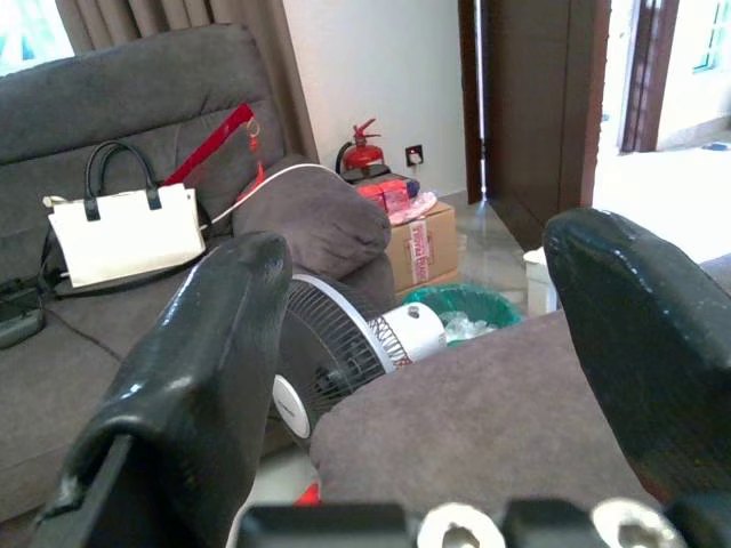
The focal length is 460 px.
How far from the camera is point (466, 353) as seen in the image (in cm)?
46.8

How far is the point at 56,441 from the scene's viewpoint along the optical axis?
2.579 feet

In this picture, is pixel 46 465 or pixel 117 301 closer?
pixel 46 465

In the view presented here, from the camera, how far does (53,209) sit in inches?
40.14

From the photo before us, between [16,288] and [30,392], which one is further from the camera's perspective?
[16,288]

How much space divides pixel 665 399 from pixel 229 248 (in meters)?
0.072

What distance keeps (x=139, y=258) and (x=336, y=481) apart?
0.822 m

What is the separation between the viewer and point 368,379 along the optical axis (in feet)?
2.001

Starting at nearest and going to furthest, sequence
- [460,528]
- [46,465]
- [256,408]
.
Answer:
[460,528]
[256,408]
[46,465]

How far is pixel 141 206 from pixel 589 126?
42.14 inches

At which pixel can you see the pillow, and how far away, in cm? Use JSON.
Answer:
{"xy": [307, 493], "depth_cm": 46.3}

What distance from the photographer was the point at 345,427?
42.7cm

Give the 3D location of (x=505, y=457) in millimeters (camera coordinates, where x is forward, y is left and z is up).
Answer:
(368, -116, -154)

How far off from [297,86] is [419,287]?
0.805 m

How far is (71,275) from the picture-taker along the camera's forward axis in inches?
39.79

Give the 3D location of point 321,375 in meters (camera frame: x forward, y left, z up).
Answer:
(0.689, 0.059, -0.164)

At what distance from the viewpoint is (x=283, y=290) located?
9.1 cm

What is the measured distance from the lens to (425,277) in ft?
3.951
